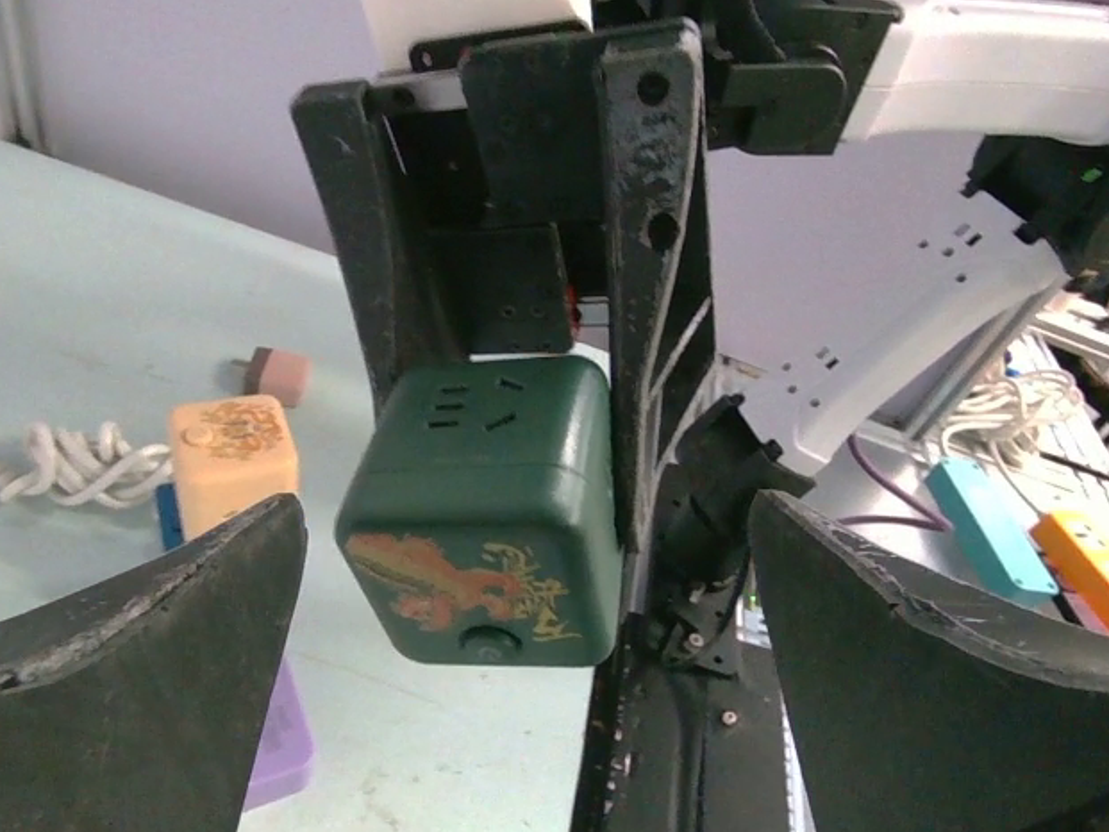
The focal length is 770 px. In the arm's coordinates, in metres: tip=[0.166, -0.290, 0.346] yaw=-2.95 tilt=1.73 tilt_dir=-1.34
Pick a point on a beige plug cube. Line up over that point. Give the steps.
Beige plug cube: pixel (231, 434)
Spot straight below the gripper: (508, 558)
Error right in the image ≈ -0.108 m
Error up in the image ≈ 0.187 m
Image right, in the arm's axes = (cos(yaw), sin(yaw)) = (cos(-2.95), sin(-2.95)) = (-0.982, -0.190)
Image up, in the arm's axes = (-sin(yaw), cos(yaw)) = (0.190, -0.982)
Move = error right * image right + error up * image up = -0.108 * (-0.982, -0.190) + 0.187 * (0.190, -0.982) = (0.142, -0.163) m
Target = tip + move = (0.166, -0.290) + (0.142, -0.163) = (0.308, -0.453) m
Length of the move = sqrt(0.142^2 + (-0.163)^2) = 0.216 m
Already lined up (within 0.02 m)? 0.216 >= 0.02, so no
